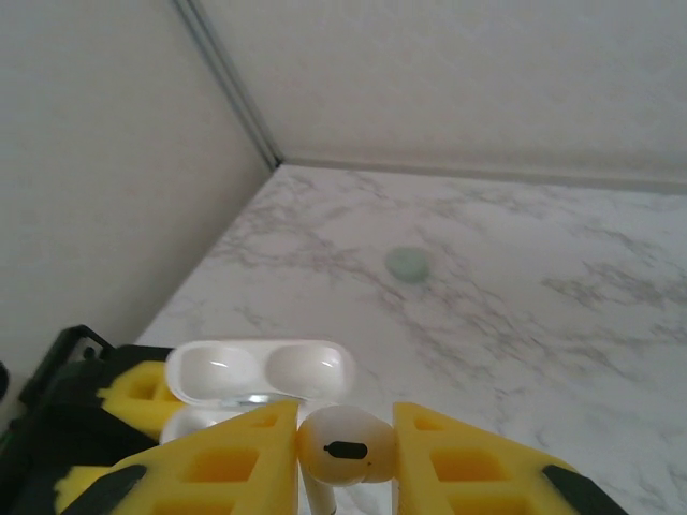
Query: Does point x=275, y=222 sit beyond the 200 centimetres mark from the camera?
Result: Nope
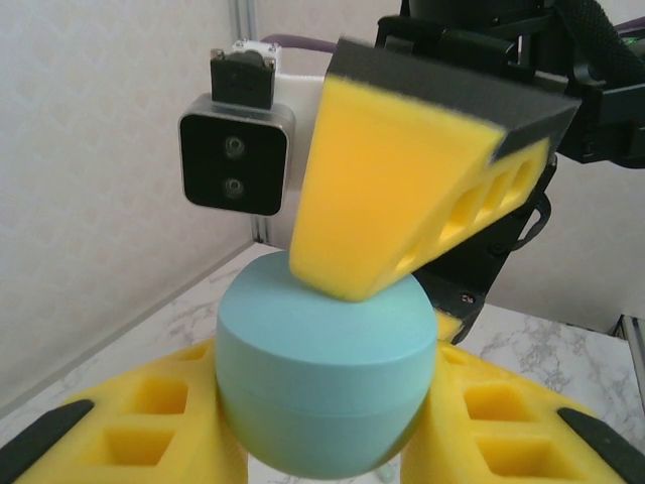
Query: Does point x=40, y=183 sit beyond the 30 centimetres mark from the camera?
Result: Yep
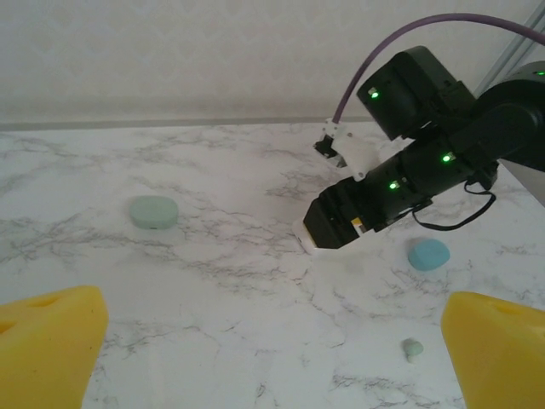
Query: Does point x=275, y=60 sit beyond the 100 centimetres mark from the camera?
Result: Nope
